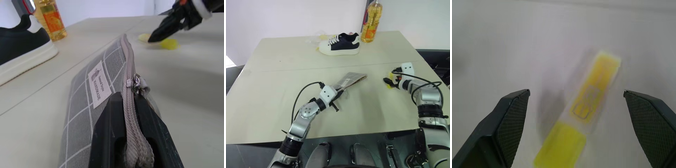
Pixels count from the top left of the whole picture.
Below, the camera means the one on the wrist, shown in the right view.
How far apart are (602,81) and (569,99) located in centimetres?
3.2

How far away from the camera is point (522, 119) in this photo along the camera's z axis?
84 millimetres

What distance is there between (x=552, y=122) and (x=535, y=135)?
0.053 ft

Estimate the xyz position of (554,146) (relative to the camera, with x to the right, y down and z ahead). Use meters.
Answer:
(-0.006, 0.042, 0.092)

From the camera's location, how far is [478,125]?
0.193 feet

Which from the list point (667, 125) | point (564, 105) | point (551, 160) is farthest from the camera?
point (564, 105)

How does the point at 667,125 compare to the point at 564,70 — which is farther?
the point at 564,70

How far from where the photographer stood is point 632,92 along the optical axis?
3.58 inches

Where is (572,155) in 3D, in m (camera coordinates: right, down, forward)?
(0.007, 0.047, 0.091)

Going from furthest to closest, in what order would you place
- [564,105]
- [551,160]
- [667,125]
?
[564,105] > [551,160] > [667,125]

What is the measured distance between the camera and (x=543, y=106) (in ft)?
0.374

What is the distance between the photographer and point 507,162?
0.063 metres

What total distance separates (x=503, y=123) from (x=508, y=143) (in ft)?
0.036

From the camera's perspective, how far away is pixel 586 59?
13.4cm

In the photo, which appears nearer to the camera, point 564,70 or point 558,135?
point 558,135

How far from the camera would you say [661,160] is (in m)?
0.062

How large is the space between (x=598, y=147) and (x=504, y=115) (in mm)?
70

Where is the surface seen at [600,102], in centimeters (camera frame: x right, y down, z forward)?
(3.1, 1.5, 10.9)

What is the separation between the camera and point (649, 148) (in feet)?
0.232

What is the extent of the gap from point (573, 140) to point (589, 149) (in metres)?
0.015

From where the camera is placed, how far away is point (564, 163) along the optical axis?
0.292 feet

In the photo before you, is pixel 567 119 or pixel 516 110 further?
pixel 567 119
